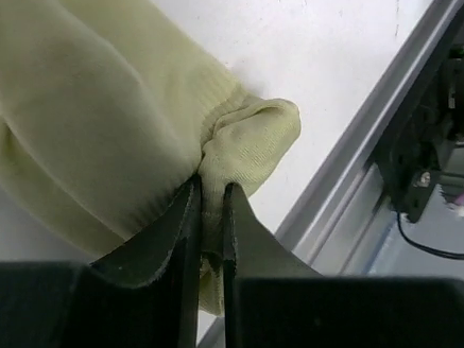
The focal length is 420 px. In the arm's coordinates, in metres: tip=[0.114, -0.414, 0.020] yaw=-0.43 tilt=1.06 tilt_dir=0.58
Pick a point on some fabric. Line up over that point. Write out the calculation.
Fabric: at (104, 107)
Where the gripper would land: (196, 187)
Error right in the picture: about -0.047 m
Error up in the picture: about 0.028 m
Picture right, in the arm's axes = (cos(yaw), sin(yaw)) = (cos(-0.43), sin(-0.43)) = (0.909, -0.417)
Picture up, in the arm's axes = (-sin(yaw), cos(yaw)) = (0.417, 0.909)
Move = error right * picture right + error up * picture up = -0.047 * (0.909, -0.417) + 0.028 * (0.417, 0.909) = (-0.031, 0.045) m
Goal = tip + move = (0.114, -0.414) + (-0.031, 0.045) = (0.083, -0.369) m
Length of the move = sqrt((-0.031)^2 + 0.045^2) = 0.055 m
Lined up before the move (within 0.02 m)? 0.055 >= 0.02, so no
